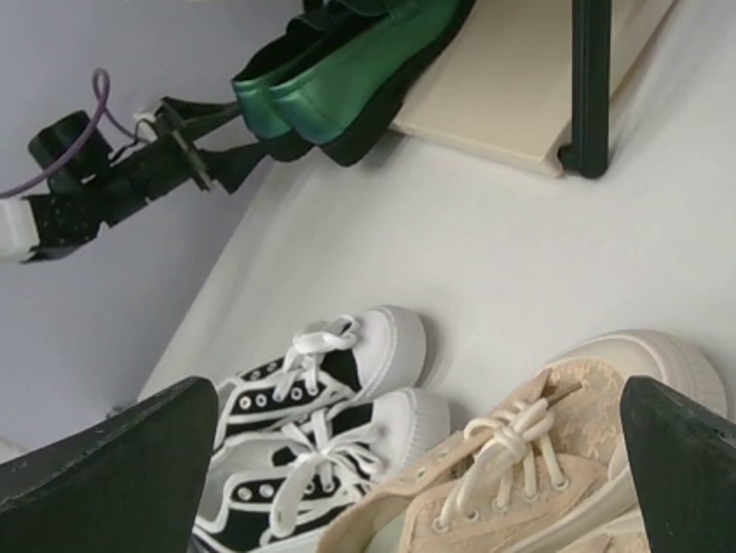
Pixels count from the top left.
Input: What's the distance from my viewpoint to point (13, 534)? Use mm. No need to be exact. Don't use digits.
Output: Eighty millimetres
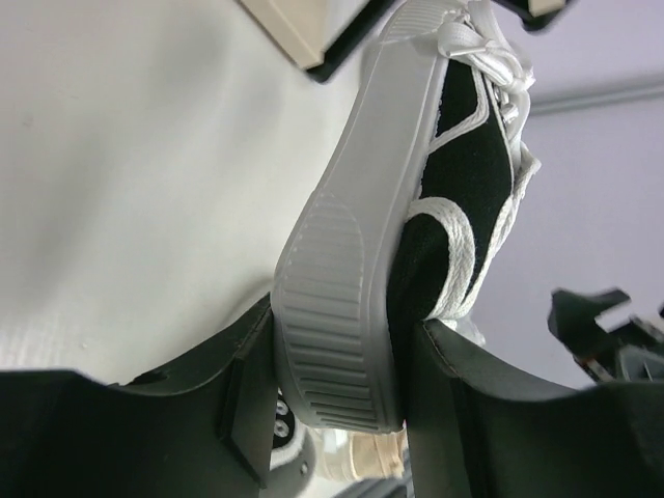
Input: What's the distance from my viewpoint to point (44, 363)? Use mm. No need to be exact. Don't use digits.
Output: Two hundred one millimetres
